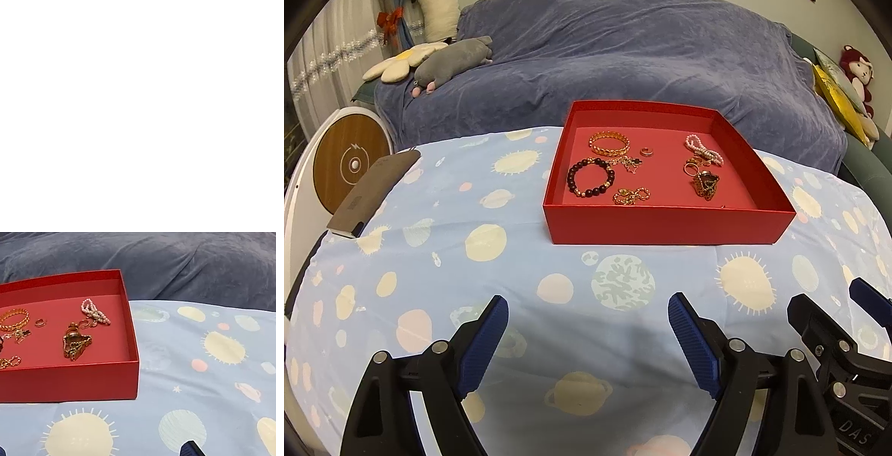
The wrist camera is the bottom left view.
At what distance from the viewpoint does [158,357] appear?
0.273 m

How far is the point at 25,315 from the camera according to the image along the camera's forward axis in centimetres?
35.0

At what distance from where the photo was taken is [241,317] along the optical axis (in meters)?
0.379

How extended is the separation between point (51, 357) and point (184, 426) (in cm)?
17.8

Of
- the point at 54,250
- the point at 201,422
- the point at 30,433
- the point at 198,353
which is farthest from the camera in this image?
the point at 54,250

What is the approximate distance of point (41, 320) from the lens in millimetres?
335

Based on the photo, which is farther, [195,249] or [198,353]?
[195,249]

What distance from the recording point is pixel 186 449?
102 mm

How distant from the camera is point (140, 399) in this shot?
22.4 centimetres

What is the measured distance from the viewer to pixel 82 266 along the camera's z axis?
0.750 metres

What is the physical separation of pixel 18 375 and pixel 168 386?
153mm

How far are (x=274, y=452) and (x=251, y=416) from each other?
47 millimetres

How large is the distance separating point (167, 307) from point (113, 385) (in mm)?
216

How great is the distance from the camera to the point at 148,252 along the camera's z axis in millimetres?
757

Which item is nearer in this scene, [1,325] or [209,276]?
[1,325]

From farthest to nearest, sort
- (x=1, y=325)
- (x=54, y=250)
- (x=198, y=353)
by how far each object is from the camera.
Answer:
1. (x=54, y=250)
2. (x=1, y=325)
3. (x=198, y=353)

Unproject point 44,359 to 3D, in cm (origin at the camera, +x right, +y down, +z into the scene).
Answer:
(-11.6, 1.7, 26.6)

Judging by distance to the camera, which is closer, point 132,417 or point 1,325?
point 132,417

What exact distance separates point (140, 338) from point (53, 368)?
0.144 metres

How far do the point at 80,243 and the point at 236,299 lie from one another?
2.019ft

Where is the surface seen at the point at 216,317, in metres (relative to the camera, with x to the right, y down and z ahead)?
(0.136, -0.047, 0.369)

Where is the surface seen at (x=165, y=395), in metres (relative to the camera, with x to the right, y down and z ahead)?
(0.029, 0.053, 0.231)

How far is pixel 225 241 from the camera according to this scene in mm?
872
